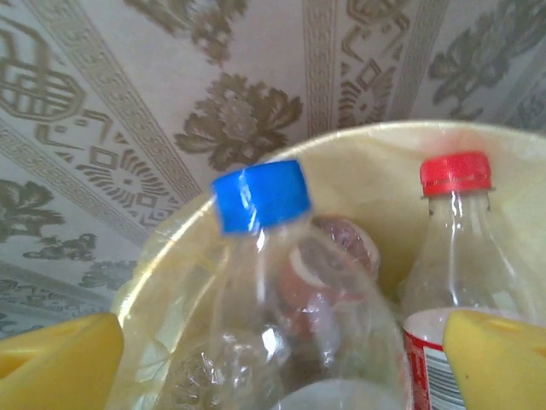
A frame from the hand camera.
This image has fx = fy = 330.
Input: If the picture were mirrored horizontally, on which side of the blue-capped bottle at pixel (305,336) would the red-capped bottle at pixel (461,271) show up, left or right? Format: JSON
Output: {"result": "left"}
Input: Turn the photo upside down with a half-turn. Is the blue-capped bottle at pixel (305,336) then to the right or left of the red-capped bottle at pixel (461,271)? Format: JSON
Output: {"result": "right"}
